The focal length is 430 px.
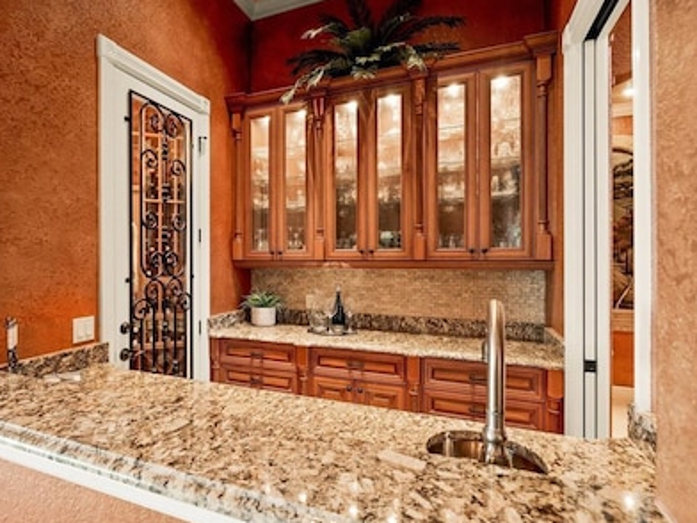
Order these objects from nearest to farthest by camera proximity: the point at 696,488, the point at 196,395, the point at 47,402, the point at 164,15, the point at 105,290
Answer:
the point at 696,488
the point at 47,402
the point at 196,395
the point at 105,290
the point at 164,15

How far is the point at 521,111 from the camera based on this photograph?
2777 millimetres

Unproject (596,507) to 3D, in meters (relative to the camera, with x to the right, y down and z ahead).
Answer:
(0.33, 0.34, 0.65)

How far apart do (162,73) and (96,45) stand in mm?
498

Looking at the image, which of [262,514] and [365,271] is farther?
[365,271]

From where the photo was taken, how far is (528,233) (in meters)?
2.74

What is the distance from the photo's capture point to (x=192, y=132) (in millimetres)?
2831

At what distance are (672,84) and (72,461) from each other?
1.07 meters

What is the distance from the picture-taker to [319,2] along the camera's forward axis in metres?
3.47

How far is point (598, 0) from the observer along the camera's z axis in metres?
1.87

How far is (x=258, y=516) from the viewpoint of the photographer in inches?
23.4

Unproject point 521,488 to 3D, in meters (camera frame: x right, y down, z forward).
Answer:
(0.25, 0.34, 0.69)

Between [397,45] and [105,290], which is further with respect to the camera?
[397,45]

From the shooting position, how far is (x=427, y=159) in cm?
291

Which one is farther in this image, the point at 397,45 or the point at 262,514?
the point at 397,45

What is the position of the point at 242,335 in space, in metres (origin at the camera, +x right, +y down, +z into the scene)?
(-0.77, 0.52, 2.97)

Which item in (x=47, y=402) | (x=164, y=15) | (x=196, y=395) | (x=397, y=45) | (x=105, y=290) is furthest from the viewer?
(x=397, y=45)

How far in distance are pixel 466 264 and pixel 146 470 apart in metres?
2.46

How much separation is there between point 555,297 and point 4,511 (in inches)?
104

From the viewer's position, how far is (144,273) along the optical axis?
7.64 ft

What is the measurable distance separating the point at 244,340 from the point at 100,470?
7.58ft

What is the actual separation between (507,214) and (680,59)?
7.45 ft

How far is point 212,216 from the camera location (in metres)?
3.03
